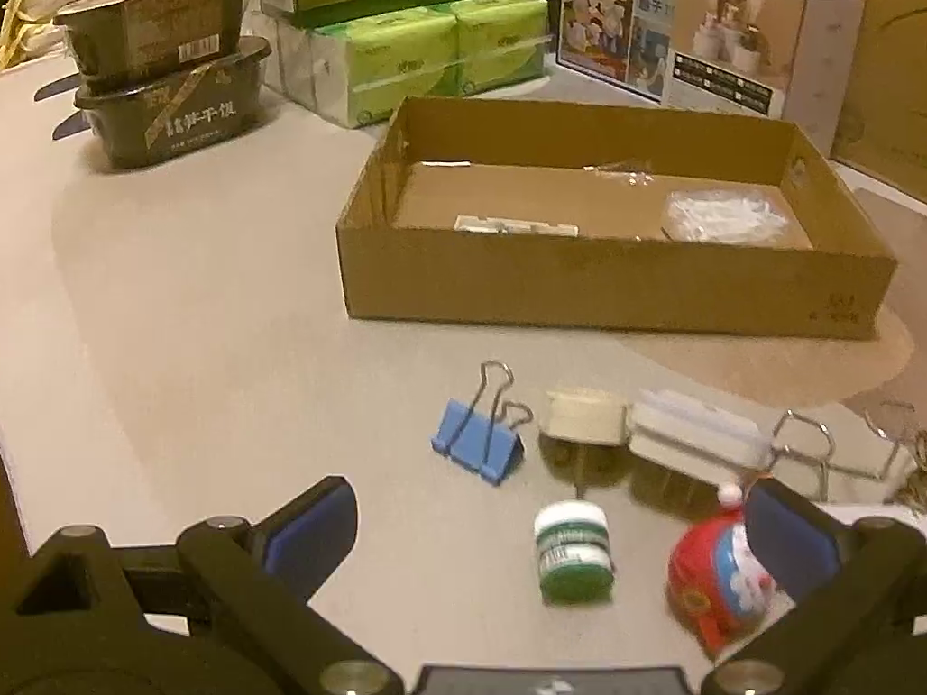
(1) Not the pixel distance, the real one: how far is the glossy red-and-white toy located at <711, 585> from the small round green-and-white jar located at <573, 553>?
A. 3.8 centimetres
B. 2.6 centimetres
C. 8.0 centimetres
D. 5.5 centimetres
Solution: D
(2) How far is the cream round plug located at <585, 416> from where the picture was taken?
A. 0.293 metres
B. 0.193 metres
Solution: A
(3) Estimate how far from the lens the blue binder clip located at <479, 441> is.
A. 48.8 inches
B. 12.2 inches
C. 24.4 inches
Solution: B
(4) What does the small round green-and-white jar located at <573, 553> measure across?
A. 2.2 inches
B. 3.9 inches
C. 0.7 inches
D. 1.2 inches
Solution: D
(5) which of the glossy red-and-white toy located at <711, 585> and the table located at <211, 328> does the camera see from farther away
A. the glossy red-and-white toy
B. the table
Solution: B
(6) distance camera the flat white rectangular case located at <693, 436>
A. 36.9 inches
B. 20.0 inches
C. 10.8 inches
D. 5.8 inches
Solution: C
